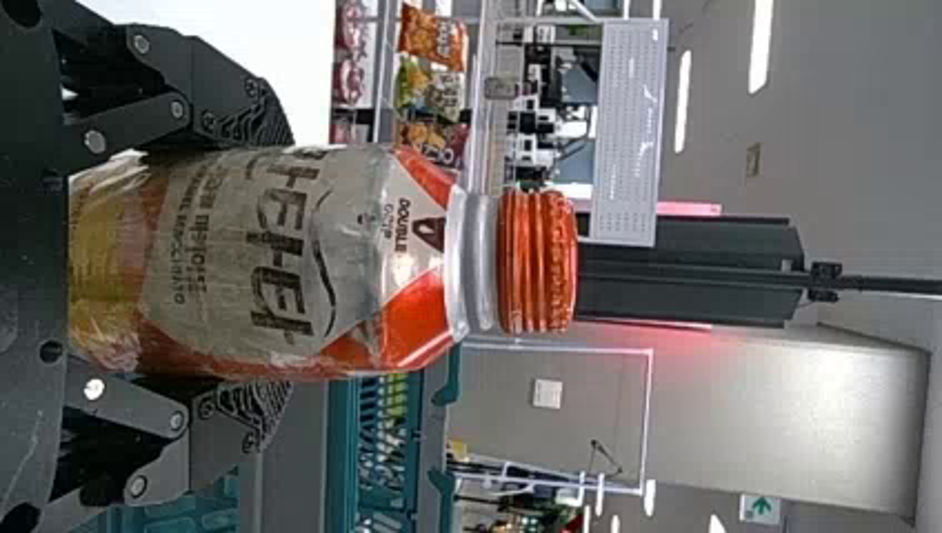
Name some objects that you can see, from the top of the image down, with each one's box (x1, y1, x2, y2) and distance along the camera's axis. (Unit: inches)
- ceiling light: [749, 0, 773, 93], 152.2 in
- orange snack bag: [398, 2, 469, 71], 58.6 in
- white perforated panel: [589, 20, 669, 247], 57.1 in
- ceiling light: [673, 51, 691, 153], 234.8 in
- green exit sign: [740, 495, 782, 526], 117.8 in

